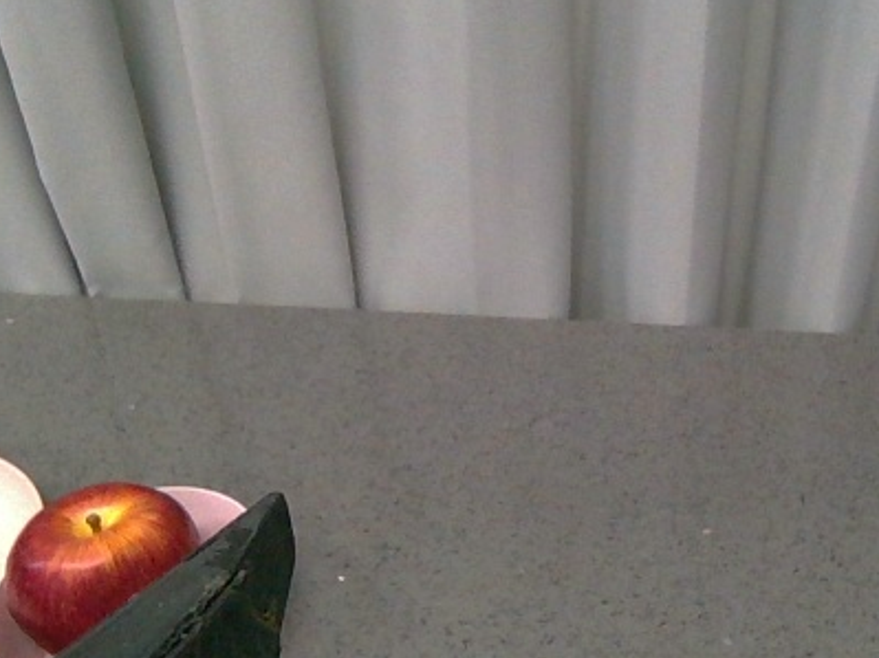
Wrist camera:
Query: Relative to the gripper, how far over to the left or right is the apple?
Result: Left by 21.0 centimeters.
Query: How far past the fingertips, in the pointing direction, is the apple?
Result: About 20.9 centimeters.
